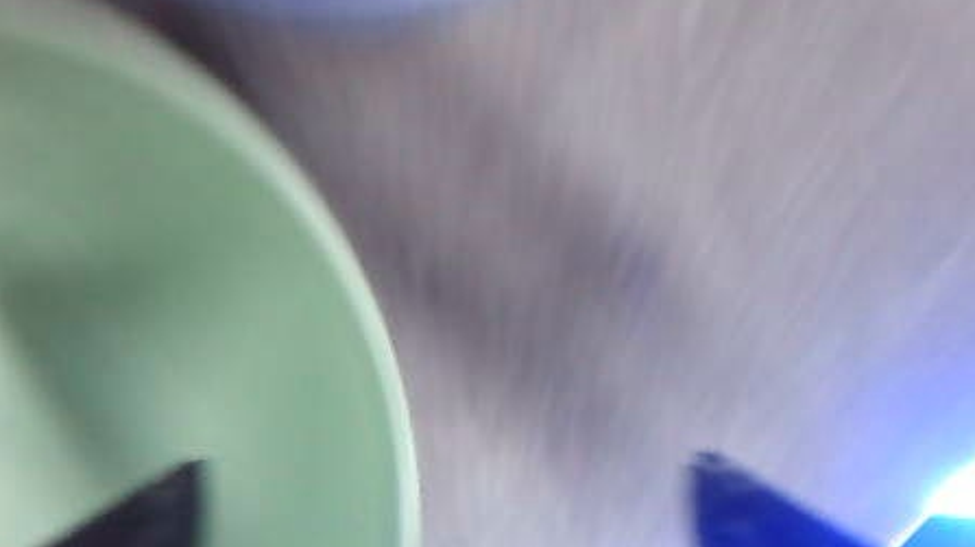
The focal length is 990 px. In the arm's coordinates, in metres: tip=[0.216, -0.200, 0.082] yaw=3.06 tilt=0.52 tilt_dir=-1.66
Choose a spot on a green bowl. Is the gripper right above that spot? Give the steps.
Green bowl: at (44, 277)
Going straight down, the gripper lands at: (450, 474)
Offset right in the image ≈ -0.083 m
Offset up in the image ≈ 0.040 m
Image right, in the arm's axes = (cos(yaw), sin(yaw)) = (cos(3.06), sin(3.06)) = (-0.997, 0.082)
Image up, in the arm's axes = (-sin(yaw), cos(yaw)) = (-0.082, -0.997)
Move = offset right · image right + offset up · image up = -0.083 · (-0.997, 0.082) + 0.040 · (-0.082, -0.997) = (0.079, -0.047) m
Target = tip + move = (0.216, -0.200) + (0.079, -0.047) = (0.295, -0.247) m
Length of the move = √(0.079² + (-0.047)²) = 0.092 m
Lined up (within 0.02 m)? 0.092 ≥ 0.02, so no
